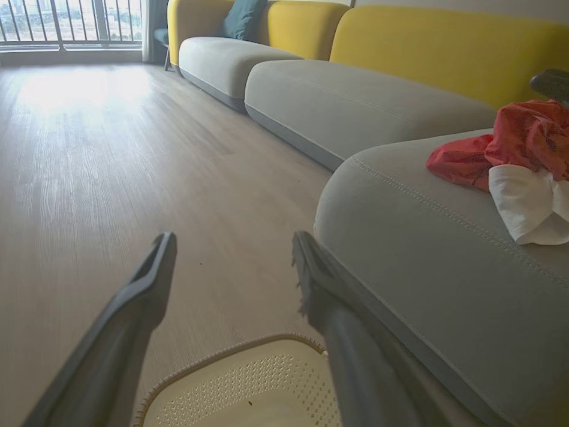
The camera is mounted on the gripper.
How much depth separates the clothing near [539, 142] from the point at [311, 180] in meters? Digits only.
0.79
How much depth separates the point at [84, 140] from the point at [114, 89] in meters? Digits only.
0.78
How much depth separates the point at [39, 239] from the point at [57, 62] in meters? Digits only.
1.85
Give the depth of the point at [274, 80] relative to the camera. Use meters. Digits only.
1.45
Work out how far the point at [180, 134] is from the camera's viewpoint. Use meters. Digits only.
1.49
